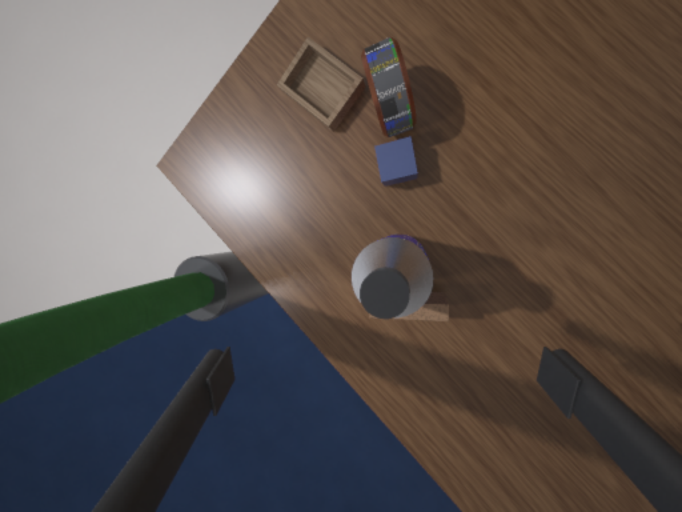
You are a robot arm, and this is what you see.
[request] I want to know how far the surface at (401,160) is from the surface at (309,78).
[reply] About 0.158 meters
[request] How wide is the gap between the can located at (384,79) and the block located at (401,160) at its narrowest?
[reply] About 0.005 meters
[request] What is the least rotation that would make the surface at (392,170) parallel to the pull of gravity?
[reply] About 89°
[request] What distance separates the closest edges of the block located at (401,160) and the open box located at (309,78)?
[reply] About 0.061 meters
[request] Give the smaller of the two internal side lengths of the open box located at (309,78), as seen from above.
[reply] About 0.050 meters
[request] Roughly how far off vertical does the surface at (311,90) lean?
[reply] About 90°
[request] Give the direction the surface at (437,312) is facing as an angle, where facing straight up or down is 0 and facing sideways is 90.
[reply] About 0°
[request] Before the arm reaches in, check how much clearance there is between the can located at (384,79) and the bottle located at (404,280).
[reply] About 0.102 meters
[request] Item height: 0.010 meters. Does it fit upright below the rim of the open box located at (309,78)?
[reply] Yes
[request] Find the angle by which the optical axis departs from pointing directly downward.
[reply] About 15°
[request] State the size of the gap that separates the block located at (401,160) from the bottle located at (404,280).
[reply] About 0.058 meters
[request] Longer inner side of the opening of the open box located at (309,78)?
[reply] About 0.069 meters
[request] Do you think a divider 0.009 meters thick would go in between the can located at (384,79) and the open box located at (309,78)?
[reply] No
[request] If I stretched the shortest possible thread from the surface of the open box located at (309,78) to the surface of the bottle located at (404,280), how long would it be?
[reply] About 0.142 meters
